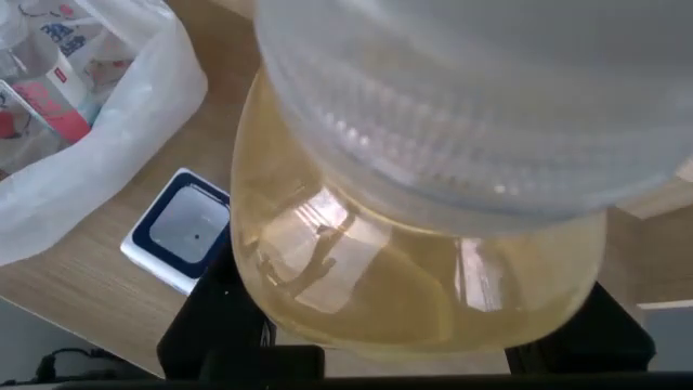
what is distance of pixel (153,183) to the camera -> roughly 16.8 inches
the depth at pixel (146,216)? -> roughly 14.6 inches
what is distance between pixel (153,183) and pixel (146,216) -> roughly 2.7 inches
Pixel (33,281) is how far from the camera? -> roughly 14.7 inches
How much distance separates the camera from pixel (136,269)? -> roughly 15.8 inches
How long would a straight line from pixel (207,132) to pixel (136,269) be? -> roughly 7.2 inches
